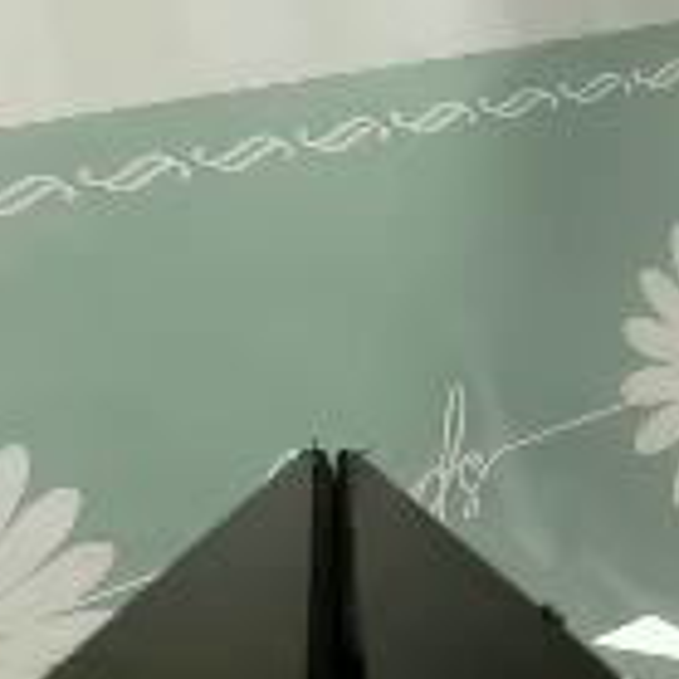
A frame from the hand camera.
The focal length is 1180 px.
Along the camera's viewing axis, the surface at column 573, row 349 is 15.9 inches out.
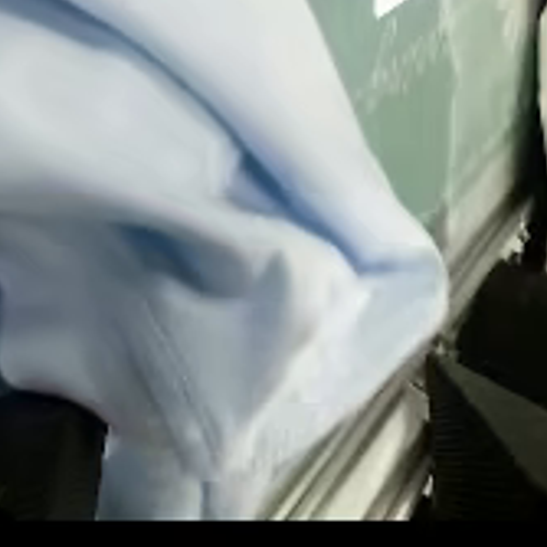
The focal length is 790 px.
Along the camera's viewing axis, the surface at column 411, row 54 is 15.0 inches out.
